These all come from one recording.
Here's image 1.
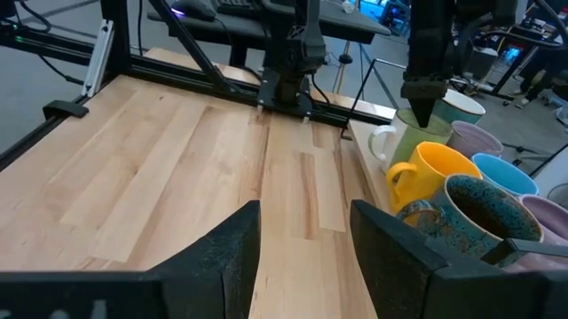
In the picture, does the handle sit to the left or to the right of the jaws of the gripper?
right

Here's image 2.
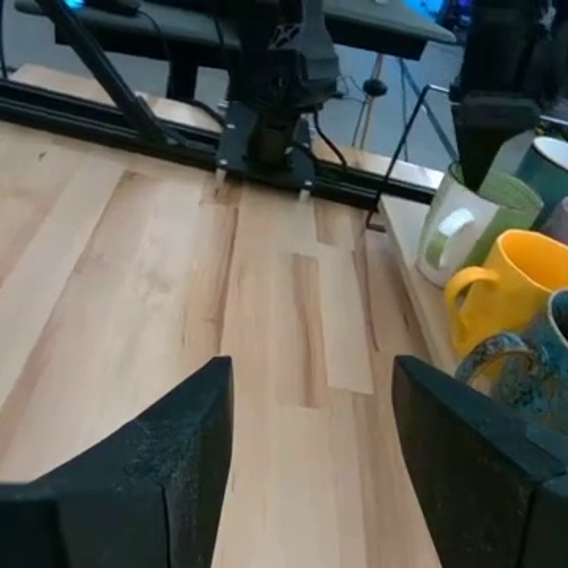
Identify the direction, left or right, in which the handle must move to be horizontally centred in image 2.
left

